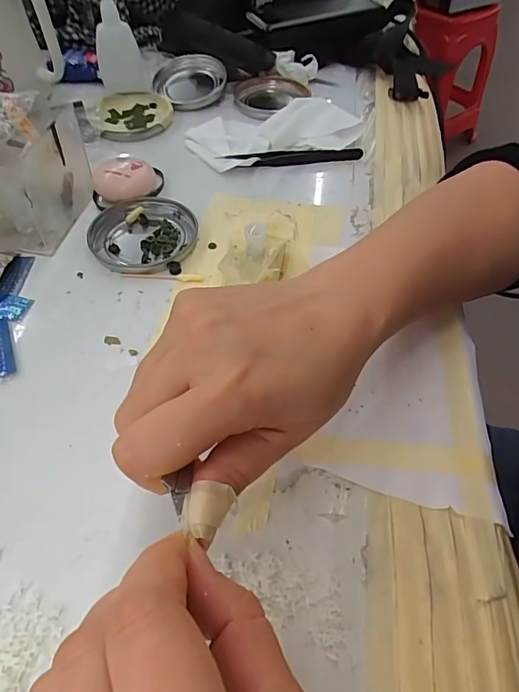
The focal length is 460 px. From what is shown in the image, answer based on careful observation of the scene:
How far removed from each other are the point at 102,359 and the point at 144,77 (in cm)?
37.9

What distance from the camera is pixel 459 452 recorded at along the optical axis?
24.2cm

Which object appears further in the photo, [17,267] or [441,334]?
[17,267]

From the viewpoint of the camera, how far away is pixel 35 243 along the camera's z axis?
333 mm

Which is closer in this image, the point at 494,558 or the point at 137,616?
the point at 137,616

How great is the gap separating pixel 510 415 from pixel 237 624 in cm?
150.0

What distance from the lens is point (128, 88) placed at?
50.0 centimetres

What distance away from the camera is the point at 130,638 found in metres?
0.100

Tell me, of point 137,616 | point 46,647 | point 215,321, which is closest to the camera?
point 137,616

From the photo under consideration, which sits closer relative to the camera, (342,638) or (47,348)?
(342,638)

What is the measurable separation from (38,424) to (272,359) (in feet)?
0.520

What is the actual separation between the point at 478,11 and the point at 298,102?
5.646 ft

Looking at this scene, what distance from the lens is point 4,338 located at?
287 mm

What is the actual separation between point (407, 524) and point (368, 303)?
10.8 centimetres

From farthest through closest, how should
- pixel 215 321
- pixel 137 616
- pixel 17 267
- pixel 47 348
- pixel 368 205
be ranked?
pixel 368 205
pixel 17 267
pixel 47 348
pixel 215 321
pixel 137 616

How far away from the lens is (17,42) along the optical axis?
43.1 centimetres

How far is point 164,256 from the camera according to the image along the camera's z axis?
13.20 inches

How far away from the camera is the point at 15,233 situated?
12.95 inches

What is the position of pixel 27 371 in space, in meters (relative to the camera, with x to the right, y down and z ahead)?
(-0.139, 0.015, 0.273)

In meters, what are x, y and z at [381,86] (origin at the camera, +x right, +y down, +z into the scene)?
(0.133, -0.282, 0.498)

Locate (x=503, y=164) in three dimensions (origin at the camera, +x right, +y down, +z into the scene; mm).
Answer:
(157, -117, 295)

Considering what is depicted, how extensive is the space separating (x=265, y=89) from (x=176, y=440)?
1.555ft

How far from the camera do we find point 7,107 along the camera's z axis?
334 millimetres
